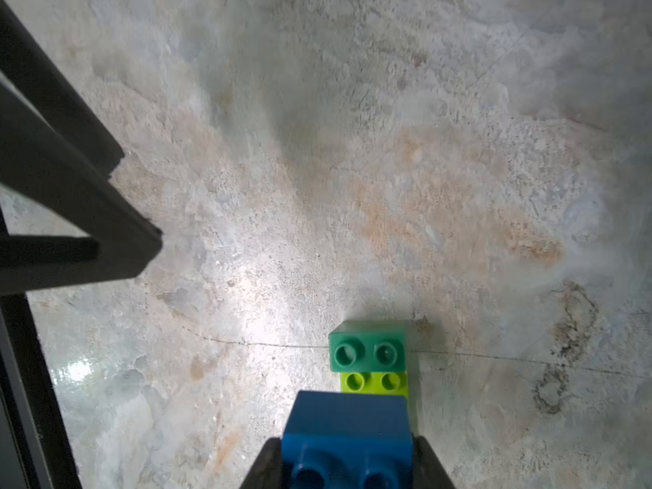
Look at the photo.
**Question:** need to line the fingers up with the dark-green brick near (367, 350), which way, left or right?
**Answer:** right

**Question:** How far forward along the approach axis does the lime-green brick near (375, 383) sit relative to the gripper's fingertips, in centimetres? Digits only.
**Answer:** 4.8

**Question:** Gripper needs to go left or right to reach the lime-green brick near (375, 383)?
**Answer:** right

**Question:** How far forward must the end effector still travel before its fingertips draw level with the dark-green brick near (367, 350), in centimetres? Digits only.
**Answer:** 5.1

**Question:** How far left or right of the fingertips is the dark-blue brick near (345, 465), in centimetres?
**Answer:** right 0.1

